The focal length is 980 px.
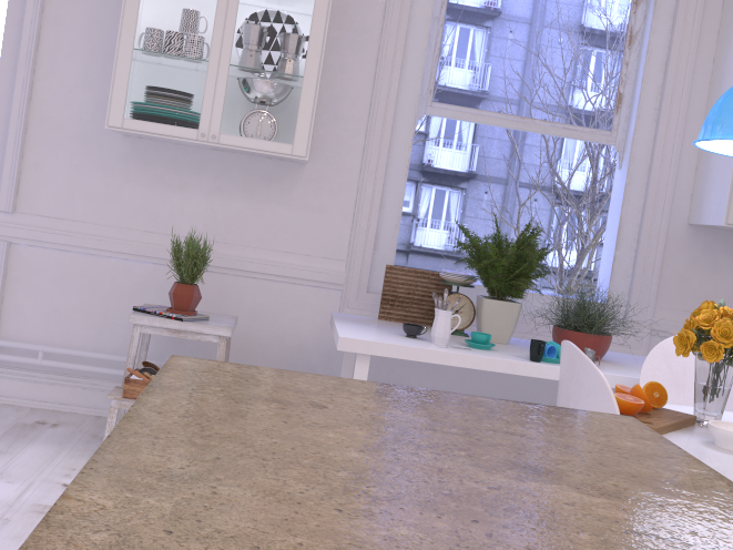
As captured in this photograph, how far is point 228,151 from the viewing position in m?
4.38

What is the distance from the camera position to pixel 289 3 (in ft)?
13.0

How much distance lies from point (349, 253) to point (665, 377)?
5.27ft

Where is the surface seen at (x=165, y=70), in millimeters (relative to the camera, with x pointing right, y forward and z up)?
(-805, 3953, 822)

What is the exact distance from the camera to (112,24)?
14.1ft

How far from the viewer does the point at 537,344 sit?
11.6 feet

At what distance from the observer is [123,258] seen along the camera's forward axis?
4.39m

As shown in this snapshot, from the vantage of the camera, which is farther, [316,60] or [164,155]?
[164,155]

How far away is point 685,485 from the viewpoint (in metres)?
1.03

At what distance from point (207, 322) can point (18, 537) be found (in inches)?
50.0

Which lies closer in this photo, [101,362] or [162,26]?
[162,26]

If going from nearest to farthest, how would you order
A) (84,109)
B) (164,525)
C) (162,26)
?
(164,525) → (162,26) → (84,109)

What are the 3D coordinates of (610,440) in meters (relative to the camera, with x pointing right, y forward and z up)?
(0.30, 1.20, -0.20)

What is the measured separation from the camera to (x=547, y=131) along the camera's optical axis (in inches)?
182

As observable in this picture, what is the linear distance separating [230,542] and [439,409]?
597 millimetres

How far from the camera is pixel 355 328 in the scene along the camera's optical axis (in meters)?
3.75

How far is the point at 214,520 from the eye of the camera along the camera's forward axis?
71 cm

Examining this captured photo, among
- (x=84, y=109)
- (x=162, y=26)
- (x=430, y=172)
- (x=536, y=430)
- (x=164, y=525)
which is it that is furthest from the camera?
(x=430, y=172)

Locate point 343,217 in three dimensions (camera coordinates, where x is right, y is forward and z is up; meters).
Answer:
(-0.10, 4.45, 0.26)

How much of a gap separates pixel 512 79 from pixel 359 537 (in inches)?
161

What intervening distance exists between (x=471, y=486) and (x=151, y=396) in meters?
0.38

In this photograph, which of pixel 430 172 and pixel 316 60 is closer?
pixel 316 60

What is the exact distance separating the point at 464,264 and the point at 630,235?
10.9 ft
